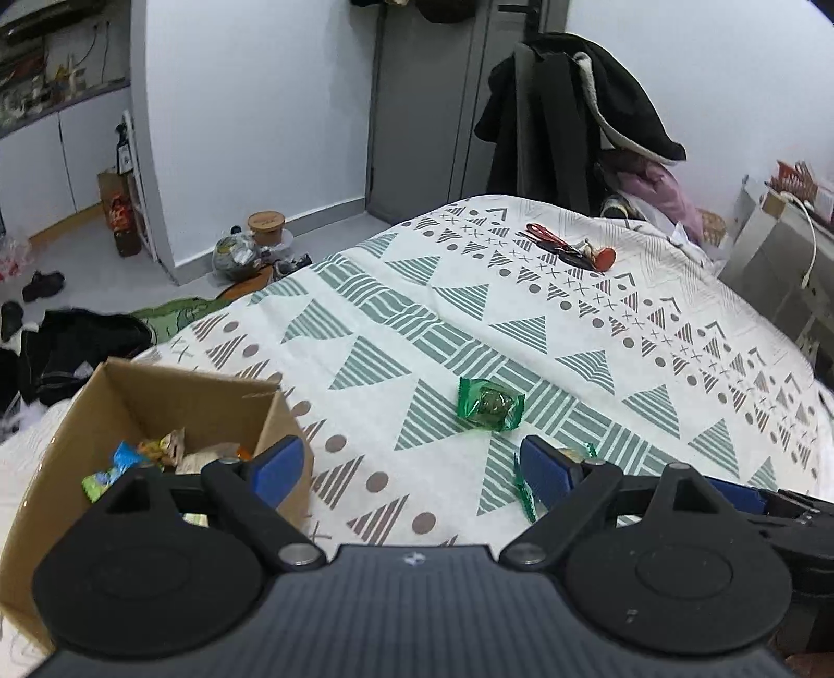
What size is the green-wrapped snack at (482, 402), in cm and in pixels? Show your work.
Real span ≈ 5.7 cm
Opposite edges: (458, 396), (522, 414)
Span in pixels = √((522 − 458)² + (414 − 396)²) = 66 px
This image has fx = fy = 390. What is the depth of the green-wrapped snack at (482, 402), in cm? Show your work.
Distance = focal length × real span / span in pixels = 390 × 5.7 / 66 = 33.7 cm
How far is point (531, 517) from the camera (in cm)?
25.4
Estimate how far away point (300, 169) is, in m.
1.369
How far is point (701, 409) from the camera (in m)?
0.334
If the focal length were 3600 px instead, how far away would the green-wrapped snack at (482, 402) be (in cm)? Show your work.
Distance = focal length × real span / span in pixels = 3600 × 5.7 / 66 = 310.9 cm
